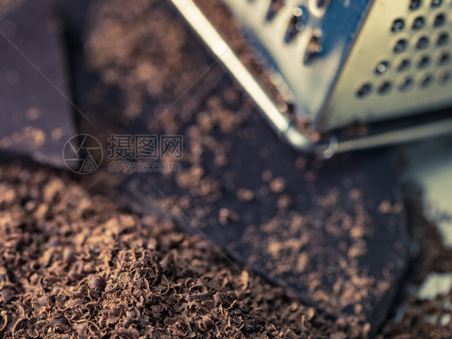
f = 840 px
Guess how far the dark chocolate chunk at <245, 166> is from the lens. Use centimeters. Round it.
about 13cm

